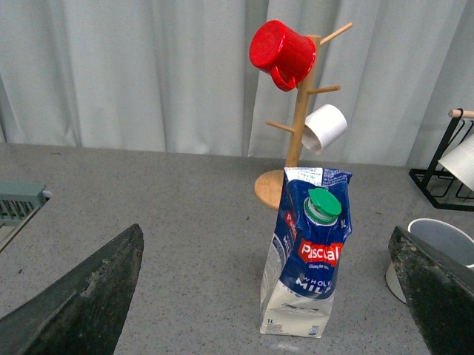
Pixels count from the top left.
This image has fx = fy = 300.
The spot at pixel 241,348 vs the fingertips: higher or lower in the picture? lower
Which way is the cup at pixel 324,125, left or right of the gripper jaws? right
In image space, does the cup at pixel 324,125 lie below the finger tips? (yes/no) no
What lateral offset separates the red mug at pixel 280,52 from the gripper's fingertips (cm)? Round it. right by 5 cm
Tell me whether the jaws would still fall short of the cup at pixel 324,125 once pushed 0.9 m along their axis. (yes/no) no
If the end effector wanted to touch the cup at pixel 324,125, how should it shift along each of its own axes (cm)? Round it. right by 14 cm, down by 10 cm, forward by 41 cm
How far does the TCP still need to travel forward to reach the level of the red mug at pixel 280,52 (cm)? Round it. 34 cm
